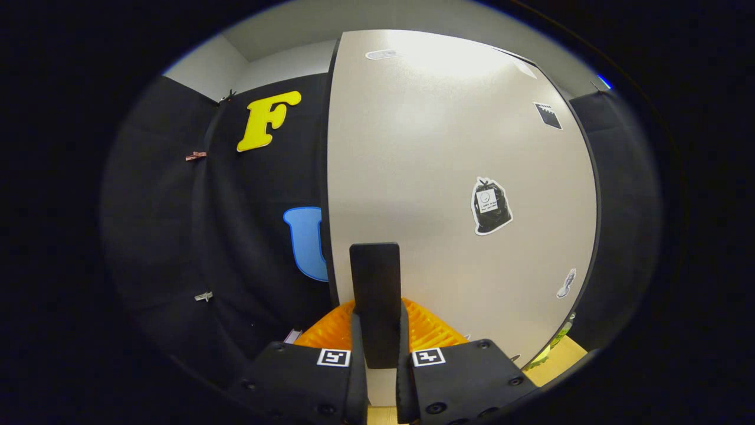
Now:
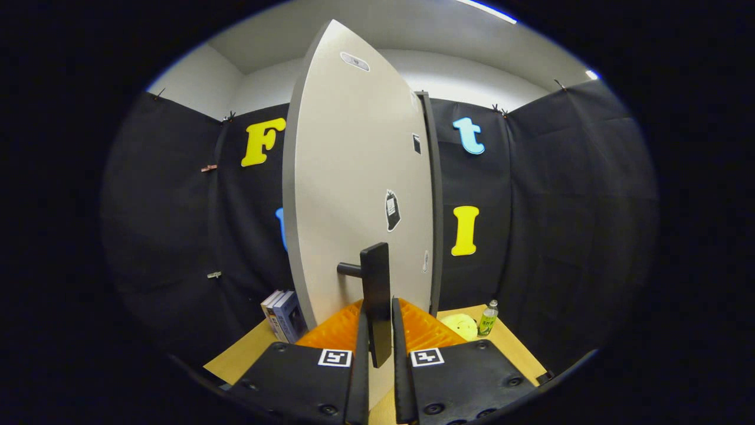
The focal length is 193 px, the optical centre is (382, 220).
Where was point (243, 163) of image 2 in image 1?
[239, 147]
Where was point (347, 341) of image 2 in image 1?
on the gripper
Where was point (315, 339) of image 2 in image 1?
on the gripper
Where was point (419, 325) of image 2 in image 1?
on the gripper
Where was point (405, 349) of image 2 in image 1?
on the gripper
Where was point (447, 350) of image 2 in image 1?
on the gripper
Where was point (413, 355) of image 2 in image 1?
on the gripper
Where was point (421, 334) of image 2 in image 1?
on the gripper
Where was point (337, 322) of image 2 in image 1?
on the gripper
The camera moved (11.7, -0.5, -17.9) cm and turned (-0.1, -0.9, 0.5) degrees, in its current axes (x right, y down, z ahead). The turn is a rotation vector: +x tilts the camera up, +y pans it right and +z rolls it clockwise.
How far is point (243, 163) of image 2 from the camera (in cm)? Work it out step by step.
In image 1: (239, 147)
Lens distortion: too large to triangulate
Depth by eye ≈ 80.7 cm
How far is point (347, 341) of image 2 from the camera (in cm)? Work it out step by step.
In image 1: it moves with the camera, so can't triangulate
Depth by eye ≈ 7.9 cm
